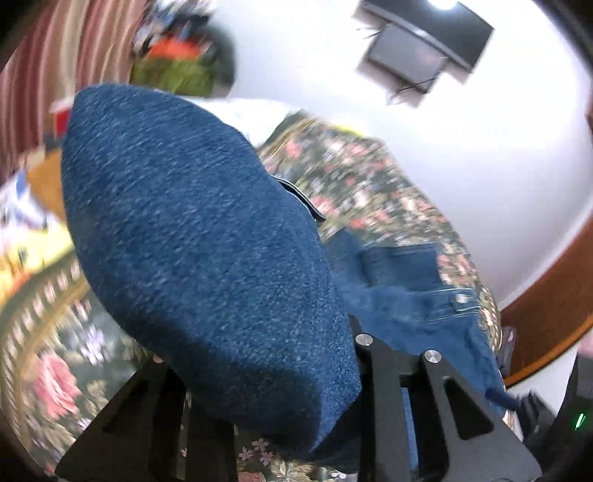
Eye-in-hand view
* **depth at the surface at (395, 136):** 120 cm.
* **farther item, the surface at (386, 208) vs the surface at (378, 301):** The surface at (386, 208).
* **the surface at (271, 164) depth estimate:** 43 cm.
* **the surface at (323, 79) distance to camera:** 112 cm.
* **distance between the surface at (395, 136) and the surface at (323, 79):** 56 cm.
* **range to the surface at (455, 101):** 92 cm.
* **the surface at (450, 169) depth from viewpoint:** 118 cm.
